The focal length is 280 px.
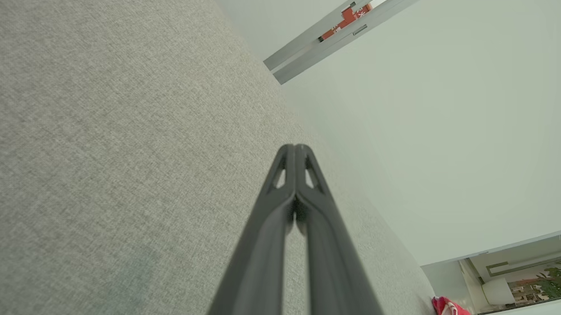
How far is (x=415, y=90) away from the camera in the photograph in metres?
0.670

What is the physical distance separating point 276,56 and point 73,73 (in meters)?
0.569

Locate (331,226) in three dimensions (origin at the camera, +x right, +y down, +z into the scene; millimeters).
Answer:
(13, 17, 69)

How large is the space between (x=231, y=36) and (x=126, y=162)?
0.242m

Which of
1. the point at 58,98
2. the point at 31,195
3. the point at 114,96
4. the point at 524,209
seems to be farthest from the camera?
the point at 524,209

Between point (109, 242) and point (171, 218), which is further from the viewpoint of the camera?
point (171, 218)

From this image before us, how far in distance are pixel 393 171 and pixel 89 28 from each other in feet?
2.741

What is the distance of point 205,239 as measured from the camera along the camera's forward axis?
0.189 m

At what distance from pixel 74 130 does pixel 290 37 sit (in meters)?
0.578

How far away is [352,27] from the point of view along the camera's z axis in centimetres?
60.0

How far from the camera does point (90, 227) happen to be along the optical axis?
139mm

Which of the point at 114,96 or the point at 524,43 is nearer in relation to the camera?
the point at 114,96

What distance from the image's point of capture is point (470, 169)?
0.793 m

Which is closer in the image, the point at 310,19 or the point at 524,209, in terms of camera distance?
the point at 310,19

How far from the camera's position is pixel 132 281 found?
0.147 meters

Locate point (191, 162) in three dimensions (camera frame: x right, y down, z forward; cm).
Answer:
(-6.5, 0.3, 20.3)

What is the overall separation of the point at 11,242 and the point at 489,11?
0.765 meters

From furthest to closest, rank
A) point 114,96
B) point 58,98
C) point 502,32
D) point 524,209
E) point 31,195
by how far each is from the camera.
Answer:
1. point 524,209
2. point 502,32
3. point 114,96
4. point 58,98
5. point 31,195

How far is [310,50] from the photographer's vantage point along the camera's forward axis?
2.151ft

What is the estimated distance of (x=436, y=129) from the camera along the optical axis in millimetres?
729

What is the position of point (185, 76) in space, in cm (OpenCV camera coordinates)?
(-8.2, -7.1, 23.4)

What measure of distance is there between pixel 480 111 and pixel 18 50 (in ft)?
2.774

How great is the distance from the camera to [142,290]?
0.489ft
